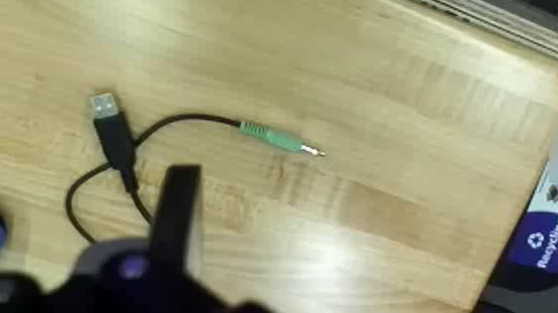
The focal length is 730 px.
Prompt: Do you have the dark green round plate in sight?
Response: Nope

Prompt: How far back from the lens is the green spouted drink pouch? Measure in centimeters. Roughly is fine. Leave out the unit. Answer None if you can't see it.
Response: None

Prompt: Estimate depth: the green audio plug. Measure in centimeters. Roughly is fine. Leave out the unit. Answer None if you can't see it.
Response: 40

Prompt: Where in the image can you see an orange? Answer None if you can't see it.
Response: None

Prompt: Point to a USB plug. Answer None if you can't see it.
Response: (114, 139)

